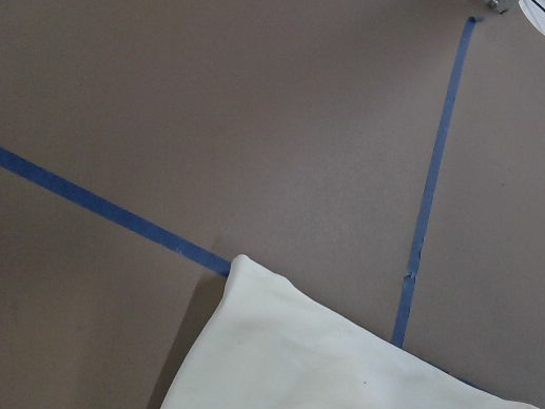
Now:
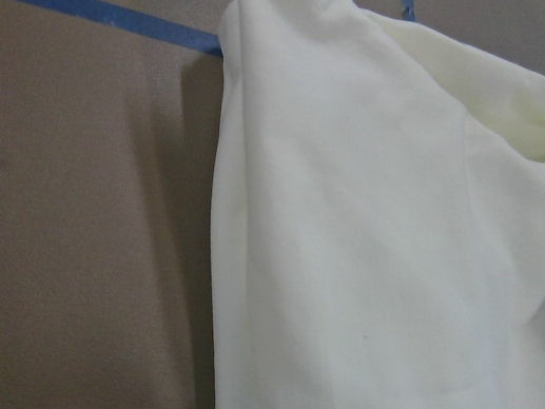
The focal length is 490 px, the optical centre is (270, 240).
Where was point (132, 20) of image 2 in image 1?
[190, 251]
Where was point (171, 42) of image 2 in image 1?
[210, 269]
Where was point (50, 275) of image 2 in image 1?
[75, 400]
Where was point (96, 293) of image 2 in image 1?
out of view
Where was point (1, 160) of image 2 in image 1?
[77, 323]
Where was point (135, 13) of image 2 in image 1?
[195, 247]
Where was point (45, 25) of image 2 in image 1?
[136, 247]
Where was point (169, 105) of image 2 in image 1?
[192, 311]
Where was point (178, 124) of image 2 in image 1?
[193, 324]
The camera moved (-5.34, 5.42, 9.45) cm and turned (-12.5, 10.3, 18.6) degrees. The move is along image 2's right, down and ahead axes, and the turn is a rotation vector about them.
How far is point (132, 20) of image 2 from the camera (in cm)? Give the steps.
Match in image 1: (190, 251)
Lens distortion: small
Without the rotation = (190, 251) rotated by (12.5, -10.3, -18.6) degrees = (86, 184)
Shift in y = 184 − 20 = 164 px
Pixels from centre = 184 − 240 = -56 px
Depth = (focal length × move down − pixels from centre × move ahead) / shift = (490 × 5.42 − (-56) × 9.45) / 164 = (2655.8 − (-529.2)) / 164 = 3185 / 164 = 19.4 cm
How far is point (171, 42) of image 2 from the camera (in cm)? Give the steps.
Match in image 1: (210, 269)
Lens distortion: small
Without the rotation = (210, 269) rotated by (12.5, -10.3, -18.6) degrees = (114, 195)
Shift in y = 195 − 42 = 153 px
Pixels from centre = 195 − 240 = -45 px
Depth = (focal length × move down − pixels from centre × move ahead) / shift = (490 × 5.42 − (-45) × 9.45) / 153 = (2655.8 − (-425.25)) / 153 = 3081.05 / 153 = 20.1 cm
